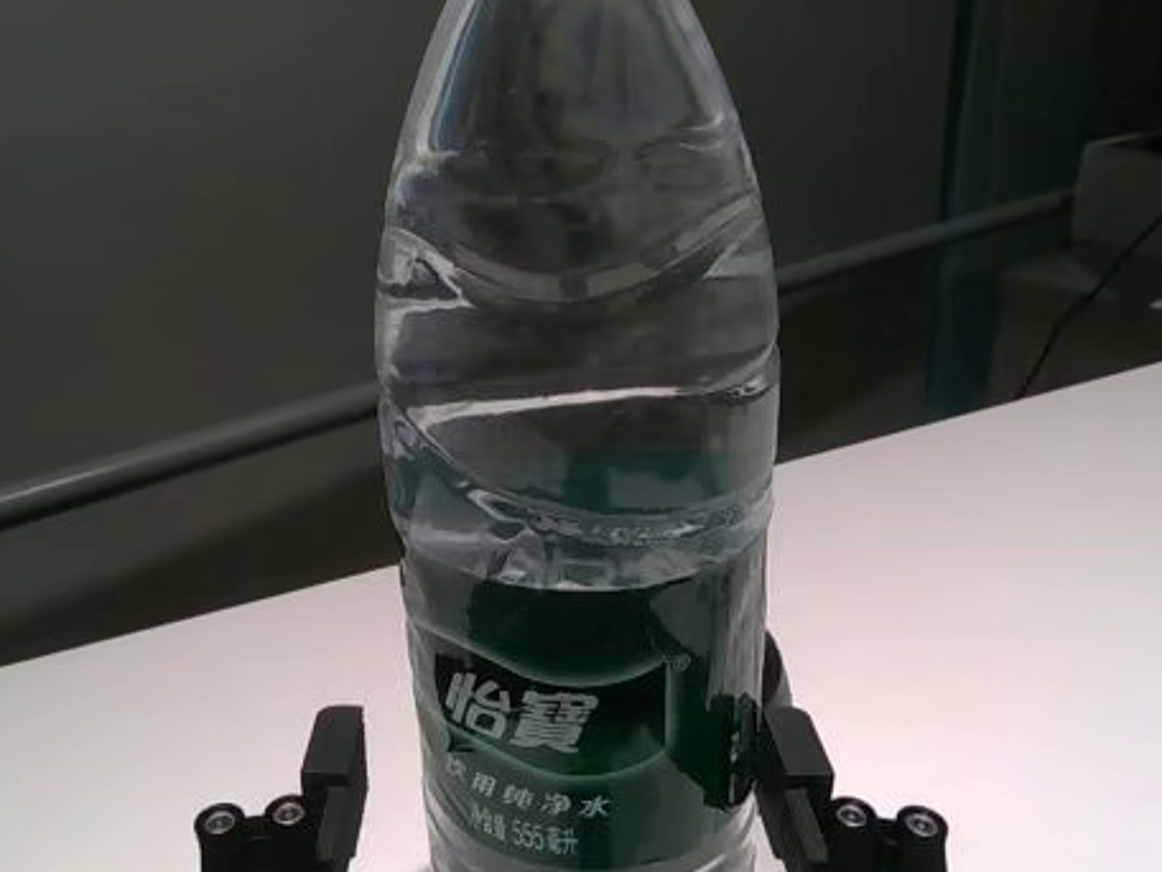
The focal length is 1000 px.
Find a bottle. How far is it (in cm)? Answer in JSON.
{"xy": [577, 294], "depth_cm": 11.8}
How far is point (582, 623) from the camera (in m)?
0.14
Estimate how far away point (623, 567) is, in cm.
13.2
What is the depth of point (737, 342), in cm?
12.4
